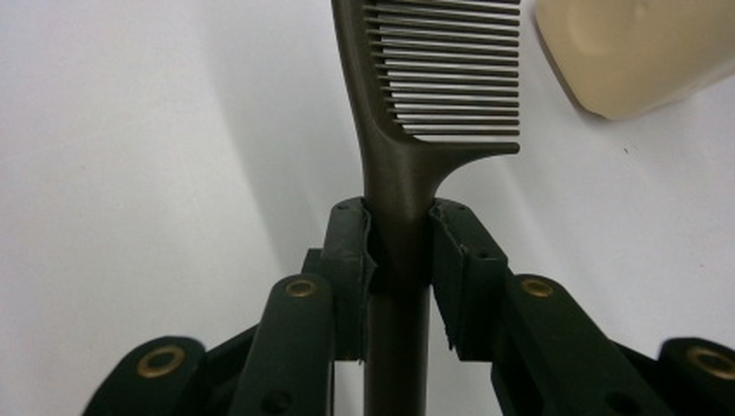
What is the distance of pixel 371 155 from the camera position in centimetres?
9.1

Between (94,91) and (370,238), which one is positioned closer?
(370,238)

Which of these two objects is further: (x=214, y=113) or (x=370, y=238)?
(x=214, y=113)

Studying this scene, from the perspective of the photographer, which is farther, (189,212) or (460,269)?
(189,212)

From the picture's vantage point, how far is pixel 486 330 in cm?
7.5

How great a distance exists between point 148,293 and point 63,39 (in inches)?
5.12

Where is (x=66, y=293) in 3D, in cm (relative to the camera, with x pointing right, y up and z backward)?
(-12.4, -3.6, -15.5)

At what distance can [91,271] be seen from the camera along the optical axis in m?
0.158

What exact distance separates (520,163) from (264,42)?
0.462ft

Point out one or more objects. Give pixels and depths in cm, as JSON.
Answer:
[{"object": "dark comb", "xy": [408, 163], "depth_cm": 8.9}]

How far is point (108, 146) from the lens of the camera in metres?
0.169

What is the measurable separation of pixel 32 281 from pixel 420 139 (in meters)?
0.171

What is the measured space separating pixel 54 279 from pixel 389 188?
0.505 feet

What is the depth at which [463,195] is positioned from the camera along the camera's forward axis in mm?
178

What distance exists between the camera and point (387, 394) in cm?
9.4

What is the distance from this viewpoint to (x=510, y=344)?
0.067 m

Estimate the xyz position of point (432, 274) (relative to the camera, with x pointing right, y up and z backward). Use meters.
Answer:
(0.016, -0.017, -0.095)

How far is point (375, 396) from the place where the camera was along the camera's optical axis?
0.096 meters
